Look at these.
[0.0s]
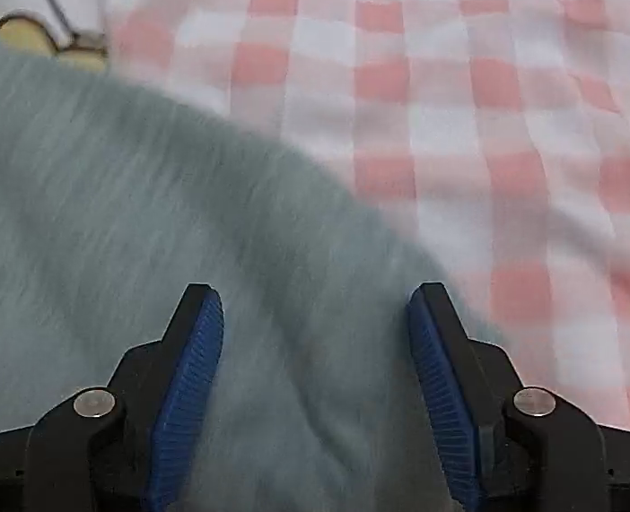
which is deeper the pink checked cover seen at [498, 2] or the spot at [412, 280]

pink checked cover seen at [498, 2]

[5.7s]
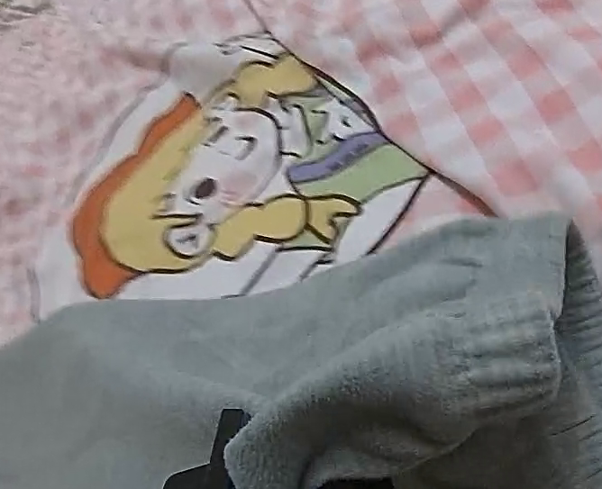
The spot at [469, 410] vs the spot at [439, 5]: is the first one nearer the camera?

yep

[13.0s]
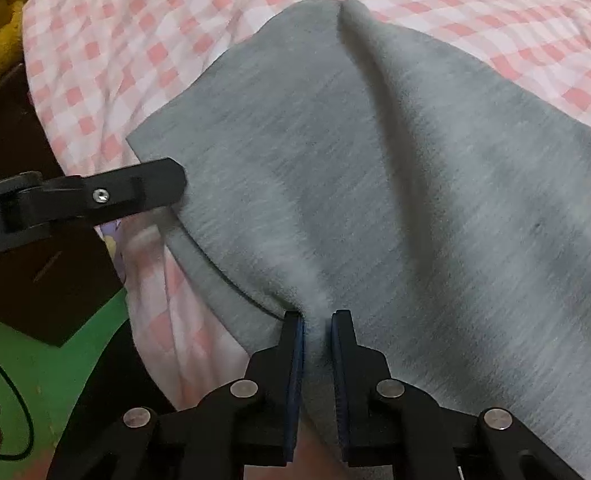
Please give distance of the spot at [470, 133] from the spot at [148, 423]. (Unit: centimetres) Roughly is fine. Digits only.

13

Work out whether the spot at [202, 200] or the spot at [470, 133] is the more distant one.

spot at [202, 200]

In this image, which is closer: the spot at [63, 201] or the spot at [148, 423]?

spot at [148, 423]

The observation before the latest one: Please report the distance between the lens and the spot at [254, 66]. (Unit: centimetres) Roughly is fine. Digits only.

37

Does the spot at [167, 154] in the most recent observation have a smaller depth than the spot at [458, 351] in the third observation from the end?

nope

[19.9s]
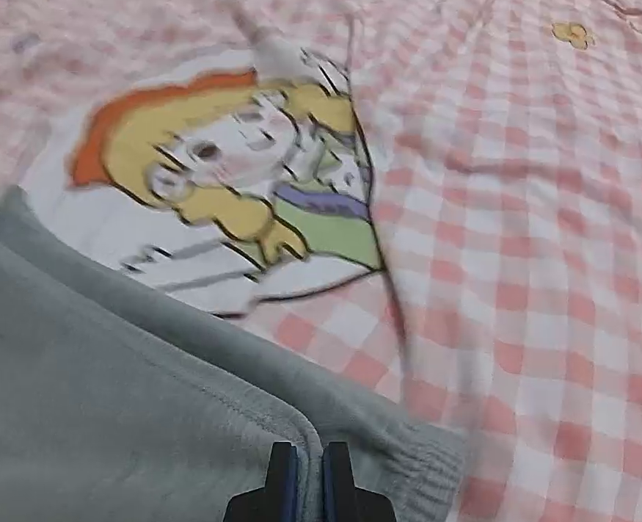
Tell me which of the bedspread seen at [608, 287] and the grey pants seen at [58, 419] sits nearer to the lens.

grey pants

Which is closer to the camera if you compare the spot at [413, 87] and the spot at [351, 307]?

spot at [351, 307]

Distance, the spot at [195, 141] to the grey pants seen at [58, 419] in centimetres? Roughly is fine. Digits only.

20

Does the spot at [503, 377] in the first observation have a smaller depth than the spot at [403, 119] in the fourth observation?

yep

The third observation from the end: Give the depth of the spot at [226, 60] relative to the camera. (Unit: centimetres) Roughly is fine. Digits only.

39

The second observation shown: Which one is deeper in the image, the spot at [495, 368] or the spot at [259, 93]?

spot at [259, 93]

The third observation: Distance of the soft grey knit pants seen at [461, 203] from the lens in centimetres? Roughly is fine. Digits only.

10

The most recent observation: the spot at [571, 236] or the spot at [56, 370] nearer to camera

spot at [56, 370]

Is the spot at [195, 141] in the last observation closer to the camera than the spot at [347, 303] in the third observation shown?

nope

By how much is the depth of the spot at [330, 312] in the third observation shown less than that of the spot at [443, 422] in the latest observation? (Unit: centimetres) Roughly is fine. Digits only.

5

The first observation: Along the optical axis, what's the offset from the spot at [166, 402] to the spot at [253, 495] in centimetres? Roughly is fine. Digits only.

3

